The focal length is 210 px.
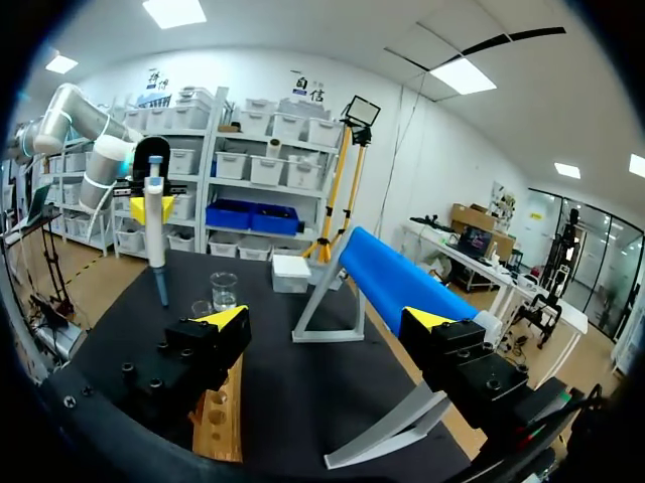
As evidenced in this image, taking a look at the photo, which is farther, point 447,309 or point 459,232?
point 459,232

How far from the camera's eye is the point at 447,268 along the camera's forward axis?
266.2cm

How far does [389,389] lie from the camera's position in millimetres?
310

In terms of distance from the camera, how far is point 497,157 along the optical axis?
9.583 ft

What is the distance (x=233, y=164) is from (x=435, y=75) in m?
2.361

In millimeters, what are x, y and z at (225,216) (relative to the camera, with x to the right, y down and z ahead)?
(-883, -158, 1703)

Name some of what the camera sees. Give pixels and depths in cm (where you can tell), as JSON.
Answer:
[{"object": "rack", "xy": [217, 417]}, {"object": "white tip box", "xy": [293, 273], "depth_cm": 59.7}]

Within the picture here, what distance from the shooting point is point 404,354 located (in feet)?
4.580

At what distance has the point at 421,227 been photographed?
2158mm

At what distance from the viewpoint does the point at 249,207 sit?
2141mm

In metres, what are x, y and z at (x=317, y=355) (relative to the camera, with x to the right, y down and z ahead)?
(-0.018, 0.247, 0.385)

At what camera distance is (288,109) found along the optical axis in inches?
79.97

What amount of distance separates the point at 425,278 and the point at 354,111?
1.685 m

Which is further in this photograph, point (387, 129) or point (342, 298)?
point (387, 129)

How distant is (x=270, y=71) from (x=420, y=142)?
2124mm

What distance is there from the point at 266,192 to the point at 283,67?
1.529 metres

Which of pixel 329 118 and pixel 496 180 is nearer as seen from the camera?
pixel 329 118

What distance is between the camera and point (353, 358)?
0.389m
